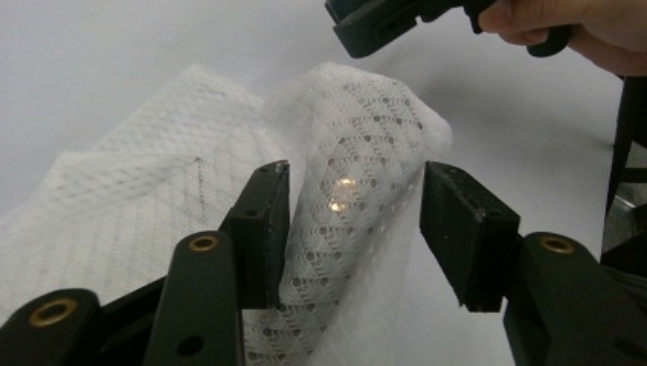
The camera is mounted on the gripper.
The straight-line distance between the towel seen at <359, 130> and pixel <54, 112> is 18.9 cm.
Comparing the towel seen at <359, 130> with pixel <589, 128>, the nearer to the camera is the towel seen at <359, 130>.
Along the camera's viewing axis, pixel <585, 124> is 29.7 cm out.
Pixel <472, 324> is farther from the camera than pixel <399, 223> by 7.1 cm.
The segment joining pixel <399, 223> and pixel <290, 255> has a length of 4.1 cm.
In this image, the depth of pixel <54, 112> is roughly 18.9 cm.
